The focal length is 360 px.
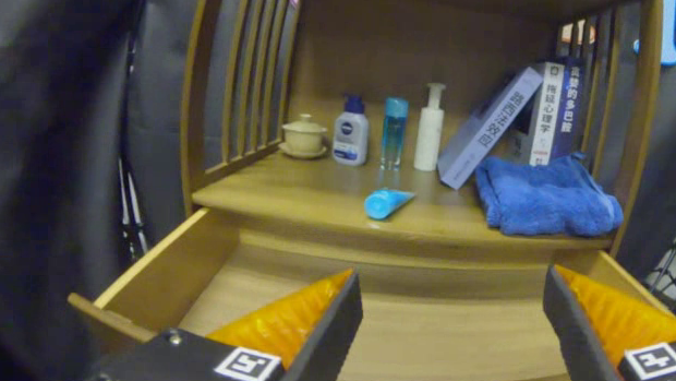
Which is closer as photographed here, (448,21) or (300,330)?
(300,330)

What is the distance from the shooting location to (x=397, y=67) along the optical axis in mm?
615

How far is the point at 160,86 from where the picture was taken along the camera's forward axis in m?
0.67

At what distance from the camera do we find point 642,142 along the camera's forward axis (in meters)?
0.26

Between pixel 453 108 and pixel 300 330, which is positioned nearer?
pixel 300 330

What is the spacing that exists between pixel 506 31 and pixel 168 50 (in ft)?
2.29

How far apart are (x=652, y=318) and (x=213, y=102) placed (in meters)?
0.75

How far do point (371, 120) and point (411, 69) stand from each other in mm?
133

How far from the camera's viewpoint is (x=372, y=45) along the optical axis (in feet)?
2.00

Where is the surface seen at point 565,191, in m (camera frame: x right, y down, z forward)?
(0.227, 0.007, 0.310)

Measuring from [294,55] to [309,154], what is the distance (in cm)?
23.7

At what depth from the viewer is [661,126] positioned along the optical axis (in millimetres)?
570

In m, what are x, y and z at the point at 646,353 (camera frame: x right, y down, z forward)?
(0.069, 0.053, 0.056)

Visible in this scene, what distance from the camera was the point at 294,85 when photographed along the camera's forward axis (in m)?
0.66

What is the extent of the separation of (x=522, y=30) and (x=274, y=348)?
694 mm

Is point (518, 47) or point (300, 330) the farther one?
point (518, 47)

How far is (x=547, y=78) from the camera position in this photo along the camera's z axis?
1.247ft

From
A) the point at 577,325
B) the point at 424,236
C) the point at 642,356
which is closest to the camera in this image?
the point at 642,356

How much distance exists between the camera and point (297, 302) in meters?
0.13

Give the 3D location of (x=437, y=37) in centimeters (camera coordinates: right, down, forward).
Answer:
(17.0, -32.1, 58.1)

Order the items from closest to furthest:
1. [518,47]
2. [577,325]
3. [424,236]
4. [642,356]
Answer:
[642,356] < [577,325] < [424,236] < [518,47]

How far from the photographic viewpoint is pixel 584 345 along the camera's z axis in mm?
80

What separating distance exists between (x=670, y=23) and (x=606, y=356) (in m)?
0.93
